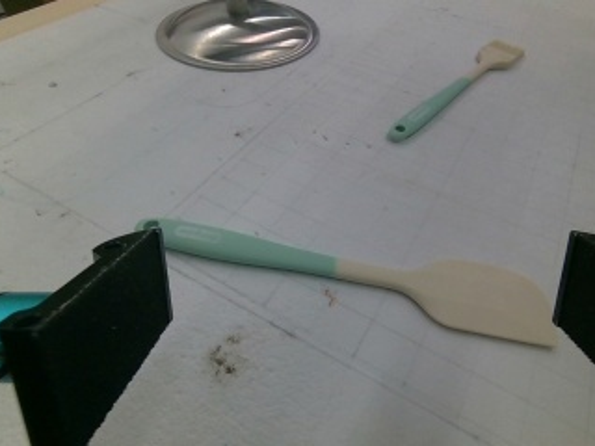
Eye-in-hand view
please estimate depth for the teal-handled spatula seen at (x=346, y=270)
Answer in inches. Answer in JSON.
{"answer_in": 7.9}
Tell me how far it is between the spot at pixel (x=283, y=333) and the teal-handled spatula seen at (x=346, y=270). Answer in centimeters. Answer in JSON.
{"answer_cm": 4.5}
